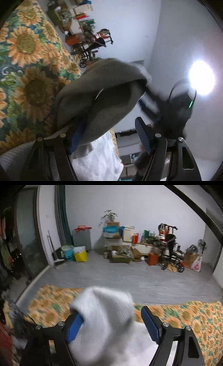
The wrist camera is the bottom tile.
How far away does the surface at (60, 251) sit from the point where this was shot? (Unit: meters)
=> The camera is 2.141 m from the surface at (60, 251).
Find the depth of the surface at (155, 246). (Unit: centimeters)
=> Close to 179.3 cm.
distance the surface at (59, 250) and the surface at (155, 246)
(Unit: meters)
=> approx 2.488 m
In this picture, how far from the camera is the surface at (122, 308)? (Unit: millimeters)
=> About 109 mm from the camera.
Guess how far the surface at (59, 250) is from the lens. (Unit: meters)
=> Close to 2.109 m.
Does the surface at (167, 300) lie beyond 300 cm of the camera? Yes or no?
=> No
